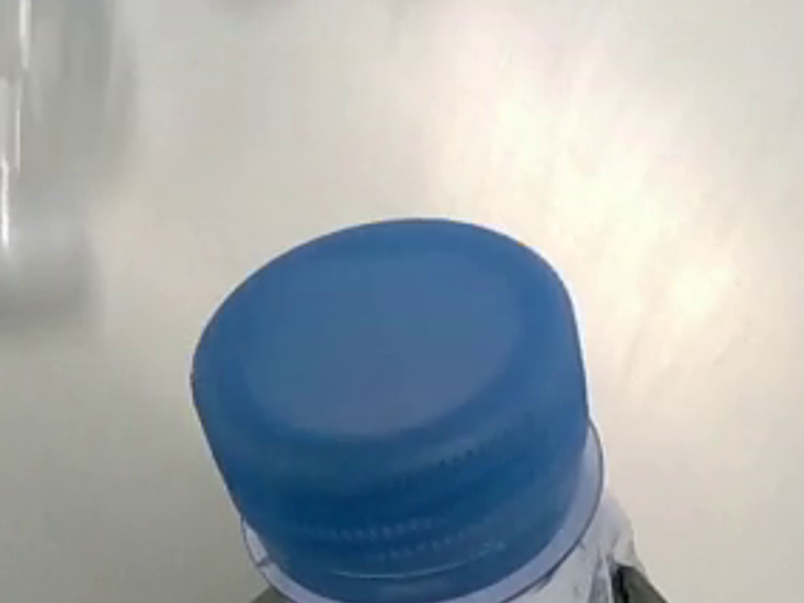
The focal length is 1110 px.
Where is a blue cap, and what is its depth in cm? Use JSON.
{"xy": [389, 380], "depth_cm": 10.1}
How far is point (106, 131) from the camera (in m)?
0.318
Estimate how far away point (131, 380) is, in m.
0.320
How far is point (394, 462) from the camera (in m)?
0.097
